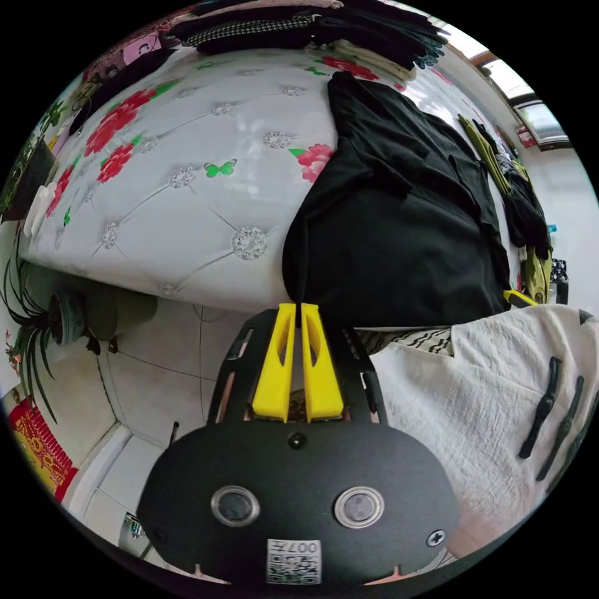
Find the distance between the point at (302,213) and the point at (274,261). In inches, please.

~2.8 inches.

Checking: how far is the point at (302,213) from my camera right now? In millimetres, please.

~204 millimetres.

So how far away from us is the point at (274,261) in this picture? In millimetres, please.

~214 millimetres.

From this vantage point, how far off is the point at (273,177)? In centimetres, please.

~20.4 centimetres.

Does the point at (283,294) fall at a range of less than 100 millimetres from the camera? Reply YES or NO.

NO.

